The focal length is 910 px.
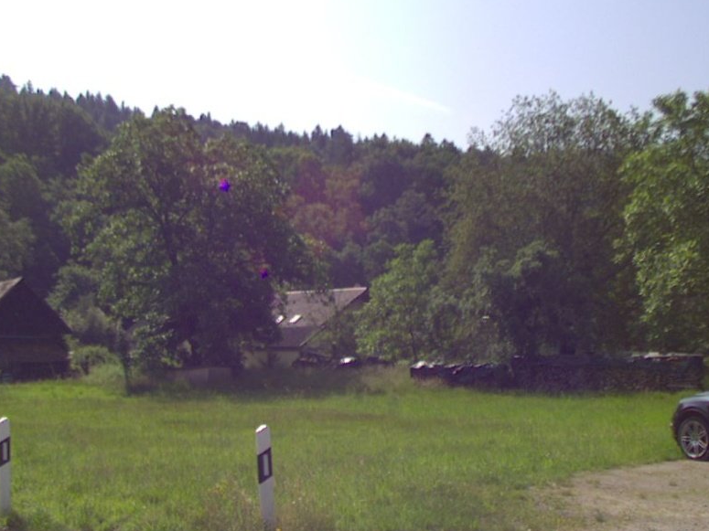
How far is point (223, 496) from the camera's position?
10562 millimetres

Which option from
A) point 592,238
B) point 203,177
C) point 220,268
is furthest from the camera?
point 220,268

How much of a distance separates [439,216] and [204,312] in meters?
14.7

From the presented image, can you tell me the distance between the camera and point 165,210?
50978 millimetres

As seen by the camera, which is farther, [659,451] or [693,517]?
[659,451]

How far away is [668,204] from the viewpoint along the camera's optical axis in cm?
4290

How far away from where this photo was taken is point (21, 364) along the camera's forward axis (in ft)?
189

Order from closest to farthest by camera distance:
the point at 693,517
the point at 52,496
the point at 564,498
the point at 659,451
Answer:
the point at 693,517 < the point at 564,498 < the point at 52,496 < the point at 659,451

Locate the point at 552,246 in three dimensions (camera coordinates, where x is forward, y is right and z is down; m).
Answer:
(46.87, 9.87, -0.87)

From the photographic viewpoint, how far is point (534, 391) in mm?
39399

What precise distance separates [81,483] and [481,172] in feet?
132

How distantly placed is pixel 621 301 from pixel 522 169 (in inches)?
346

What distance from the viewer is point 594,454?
48.6 feet

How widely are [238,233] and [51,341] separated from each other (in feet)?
63.4

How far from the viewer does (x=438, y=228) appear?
52736mm

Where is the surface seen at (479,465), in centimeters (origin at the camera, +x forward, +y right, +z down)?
(1290, 178, 277)

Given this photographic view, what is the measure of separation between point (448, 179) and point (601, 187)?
8048mm

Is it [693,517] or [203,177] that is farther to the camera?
[203,177]

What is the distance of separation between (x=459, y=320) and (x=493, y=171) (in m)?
11.3

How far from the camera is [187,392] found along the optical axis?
47051 mm

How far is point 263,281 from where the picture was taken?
5761 cm

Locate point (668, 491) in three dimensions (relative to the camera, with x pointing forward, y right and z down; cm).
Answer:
(1129, 385, 271)

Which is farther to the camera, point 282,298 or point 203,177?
point 282,298
